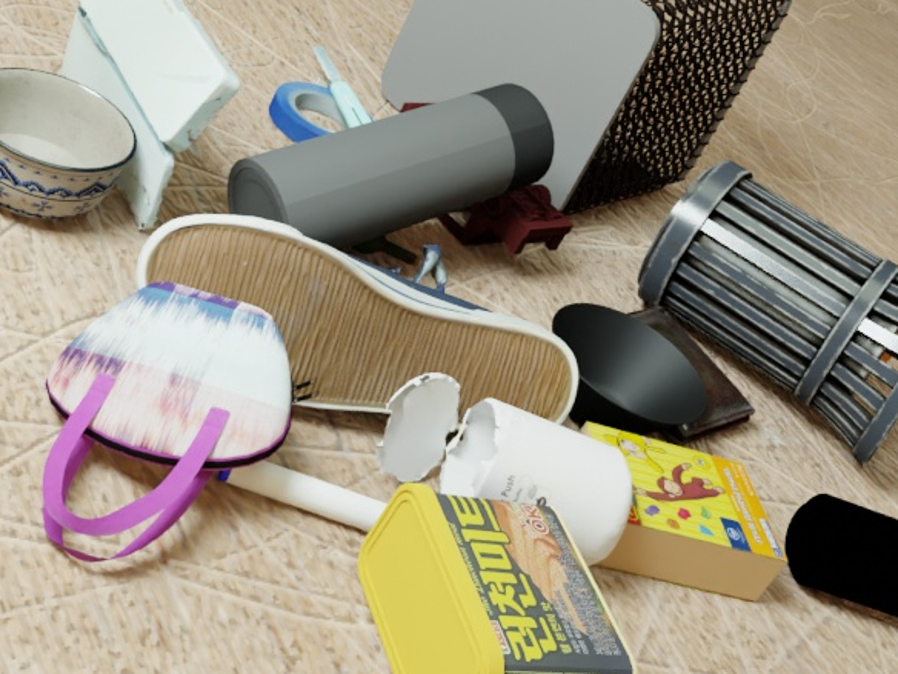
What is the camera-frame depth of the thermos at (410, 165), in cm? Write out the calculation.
Opposite edges: (229, 210), (548, 118)
True span parallel to the image plane ≈ 24.4 cm
Span in pixels = √((548 - 229)² + (210 - 118)²) = 332 px
Focal length ≈ 1410 px
Depth = focal length × true span / span in pixels = 1410 × 24.4 / 332 = 103.6 cm
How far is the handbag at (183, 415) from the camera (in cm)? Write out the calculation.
Opposite edges: (147, 284), (147, 545)
True span parallel to the image plane ≈ 14.1 cm
Span in pixels = 545 - 284 = 261 px
Depth = focal length × true span / span in pixels = 1410 × 14.1 / 261 = 76.2 cm
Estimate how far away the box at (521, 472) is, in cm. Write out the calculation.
Opposite edges: (387, 407), (629, 514)
True span parallel to the image plane ≈ 16.0 cm
Span in pixels = √((629 - 387)² + (514 - 407)²) = 265 px
Depth = focal length × true span / span in pixels = 1410 × 16.0 / 265 = 85.1 cm
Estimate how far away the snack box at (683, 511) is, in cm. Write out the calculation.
Opposite edges: (583, 425), (764, 592)
True span parallel to the image plane ≈ 16.1 cm
Span in pixels = √((764 - 583)² + (592 - 425)²) = 246 px
Depth = focal length × true span / span in pixels = 1410 × 16.1 / 246 = 92.3 cm
